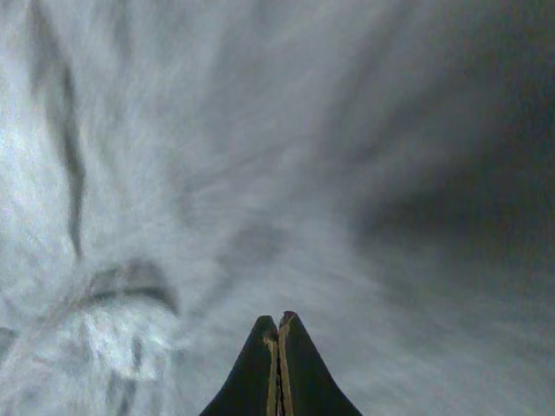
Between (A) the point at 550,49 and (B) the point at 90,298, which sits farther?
(B) the point at 90,298

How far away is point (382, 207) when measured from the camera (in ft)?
0.429

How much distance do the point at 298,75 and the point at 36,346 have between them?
0.727ft

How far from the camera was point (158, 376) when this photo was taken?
18.7 centimetres

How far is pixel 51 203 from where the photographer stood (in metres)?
0.200

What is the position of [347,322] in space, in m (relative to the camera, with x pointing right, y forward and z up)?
(0.026, 0.142, -0.044)

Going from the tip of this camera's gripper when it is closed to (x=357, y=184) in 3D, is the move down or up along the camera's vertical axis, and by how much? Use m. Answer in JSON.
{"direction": "up", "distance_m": 0.043}

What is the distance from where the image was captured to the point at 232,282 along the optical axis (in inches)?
6.32

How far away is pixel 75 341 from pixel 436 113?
0.214m

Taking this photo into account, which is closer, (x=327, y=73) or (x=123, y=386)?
(x=327, y=73)

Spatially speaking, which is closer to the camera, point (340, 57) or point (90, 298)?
point (340, 57)

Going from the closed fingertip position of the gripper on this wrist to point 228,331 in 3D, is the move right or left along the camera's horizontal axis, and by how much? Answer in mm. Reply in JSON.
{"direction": "left", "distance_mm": 21}

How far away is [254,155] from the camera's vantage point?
148 mm

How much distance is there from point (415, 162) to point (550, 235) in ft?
0.147

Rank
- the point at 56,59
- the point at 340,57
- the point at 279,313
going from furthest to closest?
the point at 56,59
the point at 279,313
the point at 340,57

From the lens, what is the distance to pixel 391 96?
0.124 metres

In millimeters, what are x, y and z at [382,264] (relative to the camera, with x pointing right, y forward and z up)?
(37, 134, -20)

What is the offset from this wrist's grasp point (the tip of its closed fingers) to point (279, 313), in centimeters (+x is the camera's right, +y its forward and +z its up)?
(0.1, 5.9, -0.9)

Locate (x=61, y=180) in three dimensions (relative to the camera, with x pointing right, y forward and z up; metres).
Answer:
(-0.113, 0.194, 0.014)

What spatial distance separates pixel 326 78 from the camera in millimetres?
132

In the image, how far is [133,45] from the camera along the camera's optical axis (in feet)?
0.536

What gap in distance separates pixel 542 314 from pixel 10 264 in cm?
26.5

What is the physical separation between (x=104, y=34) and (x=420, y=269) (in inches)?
6.60

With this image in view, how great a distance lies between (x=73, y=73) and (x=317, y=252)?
0.146 m

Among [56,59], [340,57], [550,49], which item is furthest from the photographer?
[56,59]

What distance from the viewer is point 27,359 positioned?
231mm

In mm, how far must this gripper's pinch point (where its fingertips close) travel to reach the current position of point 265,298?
60
